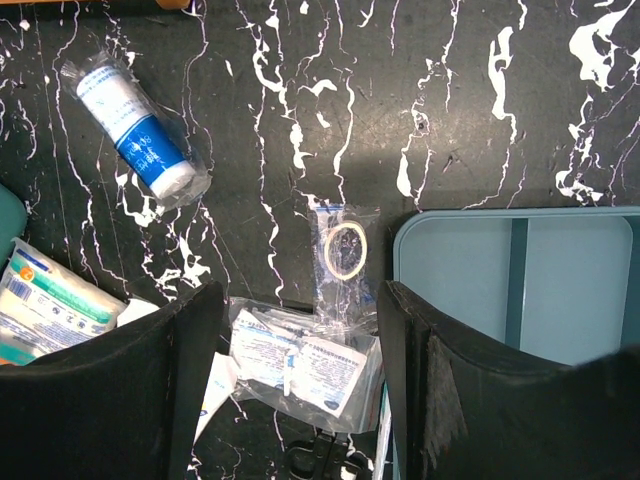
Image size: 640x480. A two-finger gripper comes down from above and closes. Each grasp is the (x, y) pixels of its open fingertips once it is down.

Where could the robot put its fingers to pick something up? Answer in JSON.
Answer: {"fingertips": [[101, 153], [180, 90]]}

